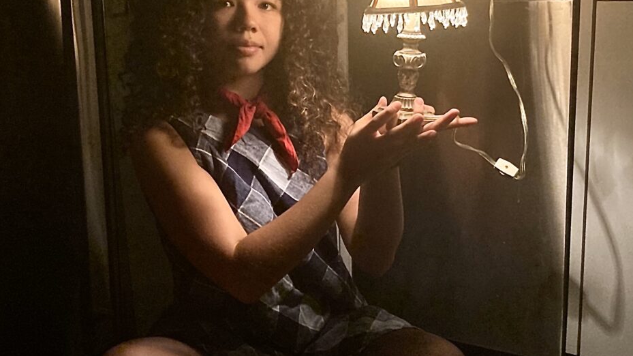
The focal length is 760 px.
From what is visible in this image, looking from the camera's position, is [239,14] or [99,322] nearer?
[239,14]

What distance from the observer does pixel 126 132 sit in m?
1.13

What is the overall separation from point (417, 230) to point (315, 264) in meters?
0.36

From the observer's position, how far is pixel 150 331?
45.9 inches

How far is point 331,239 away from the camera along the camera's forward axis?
1.20 meters

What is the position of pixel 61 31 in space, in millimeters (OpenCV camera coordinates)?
(-445, -255, 1327)

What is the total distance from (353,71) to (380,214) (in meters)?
0.38

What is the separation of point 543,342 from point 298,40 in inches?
28.8

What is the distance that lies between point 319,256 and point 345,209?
0.27 feet

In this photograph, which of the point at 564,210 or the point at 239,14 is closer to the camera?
the point at 239,14

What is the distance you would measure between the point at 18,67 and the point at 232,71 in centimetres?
40

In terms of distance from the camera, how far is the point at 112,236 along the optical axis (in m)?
1.46

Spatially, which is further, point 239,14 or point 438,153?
point 438,153

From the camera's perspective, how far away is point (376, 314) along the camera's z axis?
121cm

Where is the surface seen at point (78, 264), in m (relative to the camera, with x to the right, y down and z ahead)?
(-0.45, 0.16, 1.43)

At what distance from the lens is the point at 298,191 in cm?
115

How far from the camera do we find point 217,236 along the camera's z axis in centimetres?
103

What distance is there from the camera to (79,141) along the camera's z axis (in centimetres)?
139

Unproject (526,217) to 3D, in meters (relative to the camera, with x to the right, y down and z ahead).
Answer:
(0.38, 0.07, 1.37)

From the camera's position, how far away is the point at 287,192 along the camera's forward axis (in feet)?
3.72

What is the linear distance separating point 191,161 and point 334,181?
0.22 metres
